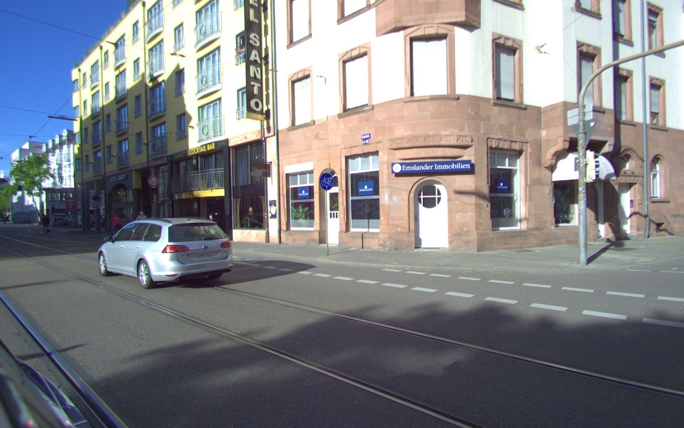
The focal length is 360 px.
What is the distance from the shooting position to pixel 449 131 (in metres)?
12.0

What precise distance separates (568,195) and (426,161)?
280 inches

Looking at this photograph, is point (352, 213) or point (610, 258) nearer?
point (610, 258)

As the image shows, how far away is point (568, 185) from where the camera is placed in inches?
594

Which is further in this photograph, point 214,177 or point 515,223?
point 214,177

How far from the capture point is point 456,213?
12.3 metres

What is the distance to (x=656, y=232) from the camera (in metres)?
17.2

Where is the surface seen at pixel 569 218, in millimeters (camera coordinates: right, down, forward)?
(9536, 197, 15255)

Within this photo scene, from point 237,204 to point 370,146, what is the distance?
912 centimetres

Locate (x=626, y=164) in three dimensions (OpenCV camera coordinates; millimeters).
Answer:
(13014, -2178, 16635)

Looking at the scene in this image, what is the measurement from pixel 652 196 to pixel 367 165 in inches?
566

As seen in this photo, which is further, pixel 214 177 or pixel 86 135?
pixel 86 135

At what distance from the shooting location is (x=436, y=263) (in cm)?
1004

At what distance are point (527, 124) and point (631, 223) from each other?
8217 millimetres

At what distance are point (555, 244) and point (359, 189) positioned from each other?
7881 mm

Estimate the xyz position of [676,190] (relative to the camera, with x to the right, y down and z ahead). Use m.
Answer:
(16.63, -1.14, 18.18)

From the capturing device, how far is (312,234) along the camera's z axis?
15.1 meters

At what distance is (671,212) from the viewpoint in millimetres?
18012

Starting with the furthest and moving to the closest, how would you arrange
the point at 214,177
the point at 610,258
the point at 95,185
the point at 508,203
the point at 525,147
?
the point at 95,185
the point at 214,177
the point at 508,203
the point at 525,147
the point at 610,258

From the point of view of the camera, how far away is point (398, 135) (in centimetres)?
1230

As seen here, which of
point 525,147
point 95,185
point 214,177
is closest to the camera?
point 525,147

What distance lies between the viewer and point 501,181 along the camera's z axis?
1327 cm

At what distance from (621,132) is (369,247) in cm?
1261
